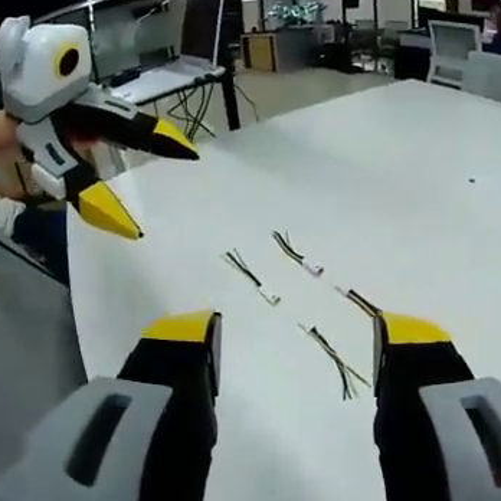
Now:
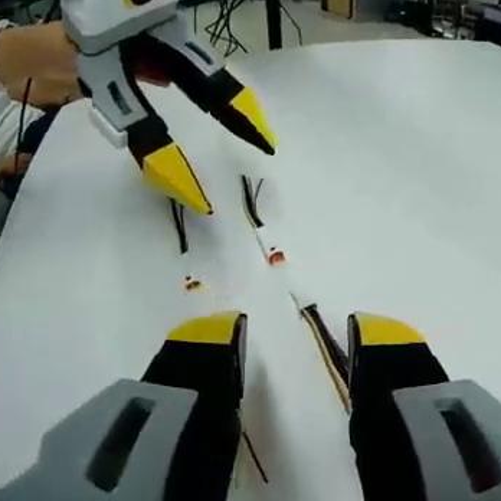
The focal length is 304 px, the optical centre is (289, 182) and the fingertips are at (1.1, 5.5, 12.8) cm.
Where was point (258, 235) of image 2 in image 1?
[303, 264]
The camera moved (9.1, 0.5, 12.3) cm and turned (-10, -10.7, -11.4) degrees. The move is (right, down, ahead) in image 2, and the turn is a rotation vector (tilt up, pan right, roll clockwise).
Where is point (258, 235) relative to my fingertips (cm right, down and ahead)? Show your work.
Match in image 1: (303, 264)
Lens distortion: small
With the camera's turn undone = (303, 264) rotated by (10, 10.7, 11.4) degrees = (348, 217)
Shift in x = 348 − 258 = 90 px
Pixels from centre = 348 − 289 = 59 px
Depth = (focal length × move right − pixels from centre × move ahead) ÷ shift = (304 × 9.1 − 59 × 12.3) ÷ 90 = (2766.4 − 725.7) ÷ 90 = 2040.7 ÷ 90 = 22.7 cm
Right of the camera = (x − centre x) × depth ÷ focal length = (258 − 289) × 22.7 ÷ 304 = -2.3 cm
Down from the camera = (y − centre y) × depth ÷ focal length = (235 − 182) × 22.7 ÷ 304 = 4.0 cm
Offset = (right, down, depth) − fingertips = (-2.3, 4.0, 22.7) − (1.1, 5.5, 12.8) = (-3.4, -1.5, 9.9) cm
Between the fingers? no
